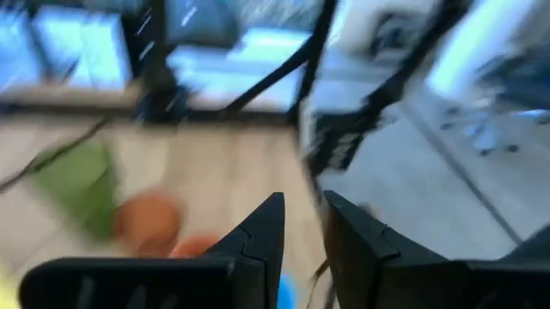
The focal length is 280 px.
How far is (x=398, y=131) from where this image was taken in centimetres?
226.5

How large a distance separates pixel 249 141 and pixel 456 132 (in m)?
2.362

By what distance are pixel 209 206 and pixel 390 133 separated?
6.533 feet

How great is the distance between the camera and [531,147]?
246.6 centimetres

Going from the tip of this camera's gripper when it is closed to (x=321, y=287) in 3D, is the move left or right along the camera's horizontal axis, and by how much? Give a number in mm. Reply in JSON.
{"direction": "right", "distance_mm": 68}

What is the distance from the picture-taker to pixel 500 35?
2016mm

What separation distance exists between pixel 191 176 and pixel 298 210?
24.0 cm

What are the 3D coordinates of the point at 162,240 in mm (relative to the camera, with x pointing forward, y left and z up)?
(457, 189, -138)

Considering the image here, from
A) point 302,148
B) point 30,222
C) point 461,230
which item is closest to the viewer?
point 30,222

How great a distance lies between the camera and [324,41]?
62.1 cm

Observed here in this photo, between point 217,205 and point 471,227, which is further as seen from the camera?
point 471,227

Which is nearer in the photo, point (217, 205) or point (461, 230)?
point (217, 205)

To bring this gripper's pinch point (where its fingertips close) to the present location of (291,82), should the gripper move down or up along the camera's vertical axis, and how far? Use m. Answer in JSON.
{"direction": "up", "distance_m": 0.205}

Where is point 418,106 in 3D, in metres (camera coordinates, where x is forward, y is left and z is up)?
(2.618, -1.339, 0.485)

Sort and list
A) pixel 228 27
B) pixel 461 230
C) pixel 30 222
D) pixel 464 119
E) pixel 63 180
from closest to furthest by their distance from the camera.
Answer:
pixel 63 180 < pixel 30 222 < pixel 228 27 < pixel 461 230 < pixel 464 119

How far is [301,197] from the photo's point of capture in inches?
24.22

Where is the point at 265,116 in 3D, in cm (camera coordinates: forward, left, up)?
(77.2, 3.2, 11.3)

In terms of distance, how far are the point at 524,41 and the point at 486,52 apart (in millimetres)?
227

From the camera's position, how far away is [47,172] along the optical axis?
0.354 m

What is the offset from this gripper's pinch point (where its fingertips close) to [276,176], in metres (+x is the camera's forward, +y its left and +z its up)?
(0.533, 0.013, -0.025)

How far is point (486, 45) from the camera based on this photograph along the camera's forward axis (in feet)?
6.827

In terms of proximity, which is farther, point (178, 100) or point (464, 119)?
point (464, 119)

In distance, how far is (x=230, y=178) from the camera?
612 mm

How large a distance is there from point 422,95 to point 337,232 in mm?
3133

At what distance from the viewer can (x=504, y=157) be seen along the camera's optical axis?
227.6cm

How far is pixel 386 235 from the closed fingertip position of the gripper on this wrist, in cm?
4.3

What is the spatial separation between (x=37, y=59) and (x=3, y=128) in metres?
0.180
